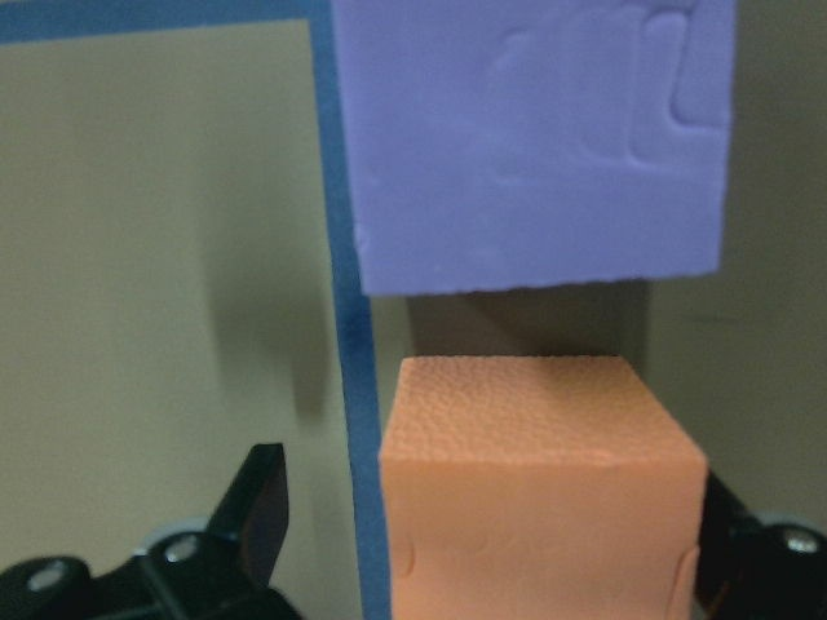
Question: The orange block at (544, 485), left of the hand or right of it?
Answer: right

